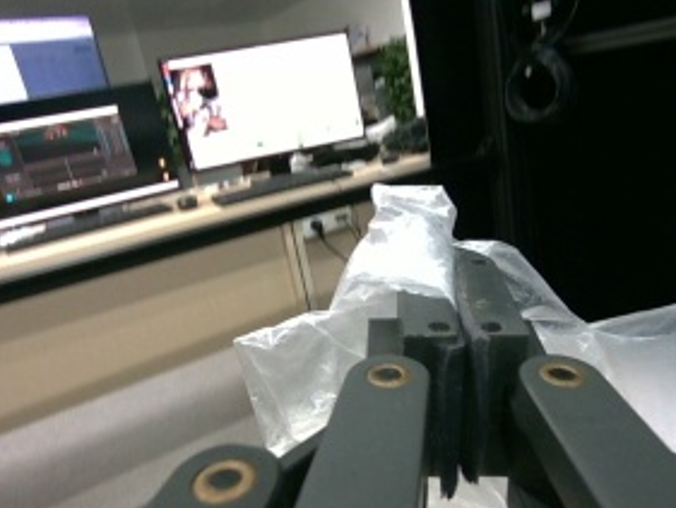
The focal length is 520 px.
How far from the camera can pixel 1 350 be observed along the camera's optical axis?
134.7cm

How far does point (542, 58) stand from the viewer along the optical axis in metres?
1.130

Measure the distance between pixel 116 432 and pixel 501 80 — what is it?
1728mm

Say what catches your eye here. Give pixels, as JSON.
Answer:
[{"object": "thin film", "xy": [400, 249]}]

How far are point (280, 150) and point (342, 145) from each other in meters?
0.312

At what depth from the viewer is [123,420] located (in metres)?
2.001

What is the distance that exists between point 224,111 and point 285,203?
730mm

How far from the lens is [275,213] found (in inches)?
43.68

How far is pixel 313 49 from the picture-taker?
1.739 metres

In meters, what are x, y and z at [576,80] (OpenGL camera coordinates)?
(0.548, 0.399, -1.144)

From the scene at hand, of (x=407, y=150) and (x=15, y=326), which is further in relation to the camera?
(x=407, y=150)

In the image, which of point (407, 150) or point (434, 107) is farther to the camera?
point (407, 150)

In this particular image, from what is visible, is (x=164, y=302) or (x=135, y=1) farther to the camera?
(x=135, y=1)

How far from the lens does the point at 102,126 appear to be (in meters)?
1.678

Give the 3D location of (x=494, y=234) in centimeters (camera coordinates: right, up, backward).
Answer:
(44.9, 5.5, -145.6)

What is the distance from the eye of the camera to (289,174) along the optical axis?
6.105 ft

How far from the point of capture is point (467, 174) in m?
1.371

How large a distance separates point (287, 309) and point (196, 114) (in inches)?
26.83
